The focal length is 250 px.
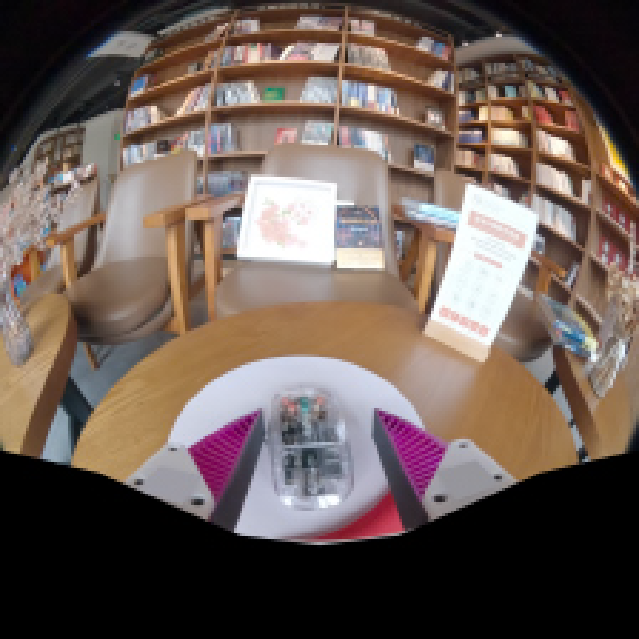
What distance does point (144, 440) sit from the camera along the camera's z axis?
0.165 metres

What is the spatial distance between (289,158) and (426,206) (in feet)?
1.723

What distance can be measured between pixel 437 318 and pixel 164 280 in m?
0.706

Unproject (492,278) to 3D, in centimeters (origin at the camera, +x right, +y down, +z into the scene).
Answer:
(22.4, -5.2, 26.4)

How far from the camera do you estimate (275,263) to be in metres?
0.744

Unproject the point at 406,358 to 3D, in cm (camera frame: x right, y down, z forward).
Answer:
(11.0, 5.0, 30.3)

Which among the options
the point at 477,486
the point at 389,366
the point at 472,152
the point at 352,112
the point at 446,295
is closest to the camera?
the point at 477,486

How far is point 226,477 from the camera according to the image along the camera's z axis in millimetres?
83

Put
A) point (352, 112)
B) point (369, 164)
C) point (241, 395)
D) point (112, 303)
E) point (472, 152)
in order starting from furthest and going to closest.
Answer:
point (472, 152) > point (352, 112) > point (369, 164) > point (112, 303) > point (241, 395)

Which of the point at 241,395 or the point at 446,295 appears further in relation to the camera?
the point at 446,295

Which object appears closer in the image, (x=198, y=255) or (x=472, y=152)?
(x=198, y=255)

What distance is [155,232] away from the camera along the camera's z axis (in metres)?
0.769

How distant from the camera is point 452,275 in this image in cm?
30.2

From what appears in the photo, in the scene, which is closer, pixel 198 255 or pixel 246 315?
pixel 246 315

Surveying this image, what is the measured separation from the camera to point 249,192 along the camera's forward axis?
72.6cm

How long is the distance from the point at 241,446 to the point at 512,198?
3150 mm

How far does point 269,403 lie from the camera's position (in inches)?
8.93

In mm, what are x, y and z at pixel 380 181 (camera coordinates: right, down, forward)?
(219, -494, 783)

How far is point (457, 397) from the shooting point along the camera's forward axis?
249 mm

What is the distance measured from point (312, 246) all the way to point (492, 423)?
0.686 metres

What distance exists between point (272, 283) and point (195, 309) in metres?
0.453

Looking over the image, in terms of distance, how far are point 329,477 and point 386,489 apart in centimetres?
5.6

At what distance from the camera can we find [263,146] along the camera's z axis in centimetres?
157.2
